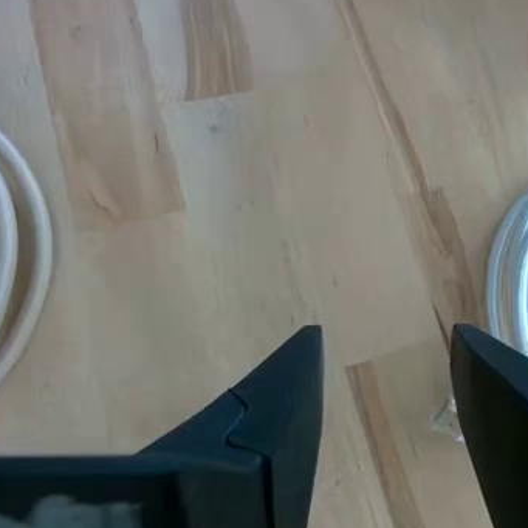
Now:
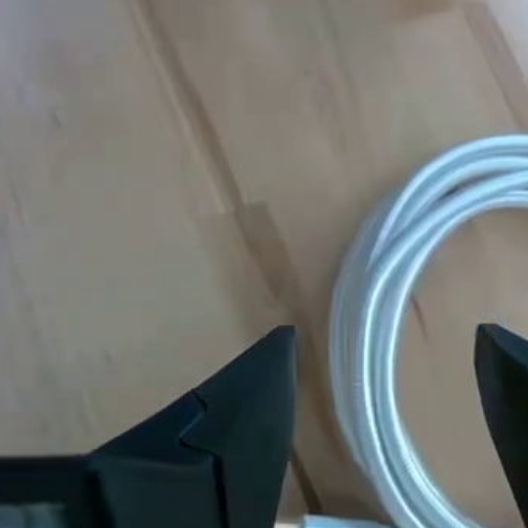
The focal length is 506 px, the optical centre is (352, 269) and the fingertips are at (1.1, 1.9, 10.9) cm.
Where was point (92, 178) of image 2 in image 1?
[328, 161]
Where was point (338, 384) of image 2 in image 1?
[495, 318]
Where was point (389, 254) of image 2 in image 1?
out of view
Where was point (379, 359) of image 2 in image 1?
out of view
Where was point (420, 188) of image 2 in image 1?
out of view
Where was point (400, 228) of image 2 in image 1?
out of view
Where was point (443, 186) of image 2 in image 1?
out of view
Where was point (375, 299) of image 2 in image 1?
out of view
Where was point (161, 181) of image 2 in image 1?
[373, 167]
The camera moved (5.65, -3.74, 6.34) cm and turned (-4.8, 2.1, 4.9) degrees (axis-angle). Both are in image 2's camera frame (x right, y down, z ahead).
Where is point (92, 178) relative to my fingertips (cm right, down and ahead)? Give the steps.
Same point in image 1: (328, 161)
Lens distortion: small
With the camera's turn undone = (328, 161) rotated by (4.8, -2.1, -4.9) degrees = (297, 119)
Shift in x = 297 - 92 = 205 px
Pixels from centre = 297 - 352 = -55 px
Depth = (focal length * move right - pixels from centre * move ahead) / shift = (506 * 5.65 - (-55) * 6.34) / 205 = (2858.9 - (-348.7)) / 205 = 3207.6 / 205 = 15.6 cm
Right of the camera = (x - centre x) * depth / focal length = (92 - 352) * 15.6 / 506 = -8.0 cm
Down from the camera = (y - centre y) * depth / focal length = (178 - 269) * 15.6 / 506 = -2.8 cm
Offset = (right, down, depth) - fingertips = (-8.0, -2.8, 15.6) - (1.1, 1.9, 10.9) = (-9.1, -4.7, 4.7) cm
Is that point where the fingertips would close? no
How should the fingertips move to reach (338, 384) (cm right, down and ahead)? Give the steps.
Same point in image 1: (495, 318)
Lens distortion: small
With the camera's turn undone = (495, 318) rotated by (4.8, -2.1, -4.9) degrees = (477, 264)
Shift in x = 477 - 338 = 139 px
Pixels from centre = 477 - 352 = 125 px
Depth = (focal length * move right - pixels from centre * move ahead) / shift = (506 * 5.65 - 125 * 6.34) / 139 = (2858.9 - 792.5) / 139 = 2066.4 / 139 = 14.9 cm
Right of the camera = (x - centre x) * depth / focal length = (338 - 352) * 14.9 / 506 = -0.4 cm
Down from the camera = (y - centre y) * depth / focal length = (384 - 269) * 14.9 / 506 = 3.4 cm
Offset = (right, down, depth) - fingertips = (-0.4, 3.4, 14.9) - (1.1, 1.9, 10.9) = (-1.5, 1.5, 4.0) cm
Is that point where the fingertips would close? no
